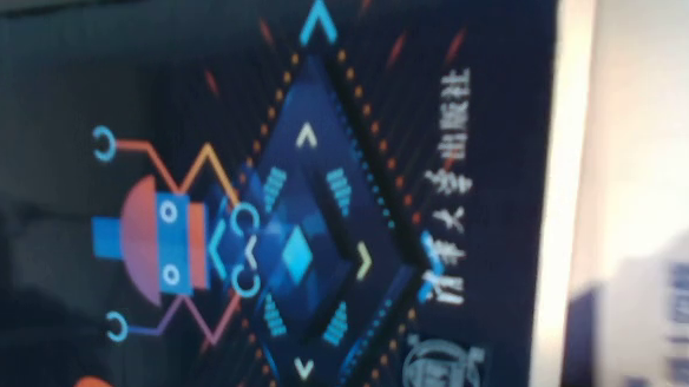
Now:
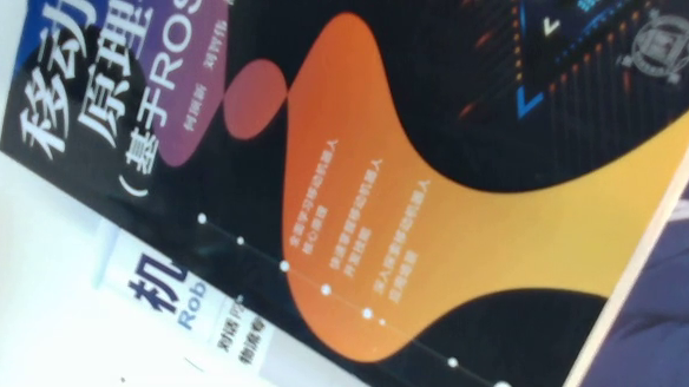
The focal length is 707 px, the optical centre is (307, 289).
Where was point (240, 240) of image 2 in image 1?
out of view
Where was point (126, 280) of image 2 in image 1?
out of view
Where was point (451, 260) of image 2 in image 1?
out of view
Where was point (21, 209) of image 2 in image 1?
out of view
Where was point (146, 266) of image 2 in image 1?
out of view
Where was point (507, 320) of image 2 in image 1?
out of view
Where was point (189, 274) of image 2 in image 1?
out of view
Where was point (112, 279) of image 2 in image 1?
out of view
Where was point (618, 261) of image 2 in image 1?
out of view
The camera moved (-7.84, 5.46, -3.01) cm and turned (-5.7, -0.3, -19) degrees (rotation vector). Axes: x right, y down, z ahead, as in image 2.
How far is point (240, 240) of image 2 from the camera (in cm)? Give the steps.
Match in image 1: out of view, so can't triangulate
Depth by eye ≈ 25.1 cm
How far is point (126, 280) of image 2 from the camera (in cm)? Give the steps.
Match in image 1: out of view, so can't triangulate
Depth by eye ≈ 28.6 cm
